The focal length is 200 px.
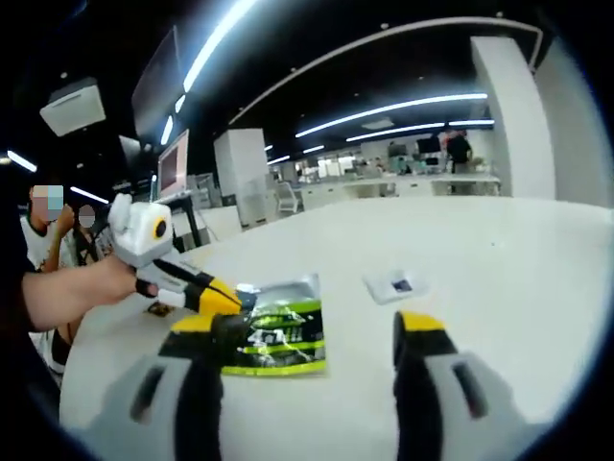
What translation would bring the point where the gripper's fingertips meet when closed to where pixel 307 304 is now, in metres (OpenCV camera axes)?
(-0.010, 0.032, 0.088)

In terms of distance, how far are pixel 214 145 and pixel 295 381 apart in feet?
18.821

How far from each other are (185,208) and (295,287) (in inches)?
29.65

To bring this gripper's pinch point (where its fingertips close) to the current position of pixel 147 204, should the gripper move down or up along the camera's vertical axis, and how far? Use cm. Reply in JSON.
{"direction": "up", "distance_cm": 8.5}

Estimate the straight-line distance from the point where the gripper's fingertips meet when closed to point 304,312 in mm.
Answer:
83

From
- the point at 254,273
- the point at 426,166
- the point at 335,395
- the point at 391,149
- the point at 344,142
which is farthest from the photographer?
the point at 344,142

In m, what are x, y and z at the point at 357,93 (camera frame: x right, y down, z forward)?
(1.045, -2.728, 3.364)

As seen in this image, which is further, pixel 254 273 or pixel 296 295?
pixel 254 273

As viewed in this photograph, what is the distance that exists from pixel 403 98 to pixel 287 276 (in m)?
4.757

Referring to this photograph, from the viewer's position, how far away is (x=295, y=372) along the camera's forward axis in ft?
0.413

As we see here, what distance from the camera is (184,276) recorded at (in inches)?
8.37

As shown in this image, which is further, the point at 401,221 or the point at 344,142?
the point at 344,142

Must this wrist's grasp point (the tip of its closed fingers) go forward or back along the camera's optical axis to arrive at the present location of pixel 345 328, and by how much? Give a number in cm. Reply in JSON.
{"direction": "forward", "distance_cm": 4.5}

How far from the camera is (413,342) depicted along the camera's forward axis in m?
0.070

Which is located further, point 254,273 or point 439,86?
point 439,86

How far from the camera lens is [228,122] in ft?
13.136

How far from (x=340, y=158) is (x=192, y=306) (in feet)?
16.448

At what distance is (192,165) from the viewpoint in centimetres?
473.7

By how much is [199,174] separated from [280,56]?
13.040 feet

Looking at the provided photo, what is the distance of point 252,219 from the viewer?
15.394 feet

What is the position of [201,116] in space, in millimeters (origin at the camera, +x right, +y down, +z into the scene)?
(-2208, -2342, 3383)

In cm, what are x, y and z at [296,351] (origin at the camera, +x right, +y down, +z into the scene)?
(-0.8, 10.5, 14.7)

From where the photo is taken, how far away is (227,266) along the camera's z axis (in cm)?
38.7

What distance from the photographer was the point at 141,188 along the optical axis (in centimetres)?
447.3

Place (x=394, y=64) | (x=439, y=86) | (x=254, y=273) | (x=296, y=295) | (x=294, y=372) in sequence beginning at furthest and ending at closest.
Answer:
(x=439, y=86), (x=394, y=64), (x=254, y=273), (x=296, y=295), (x=294, y=372)

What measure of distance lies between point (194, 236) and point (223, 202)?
14.437 ft

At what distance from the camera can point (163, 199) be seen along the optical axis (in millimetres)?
553
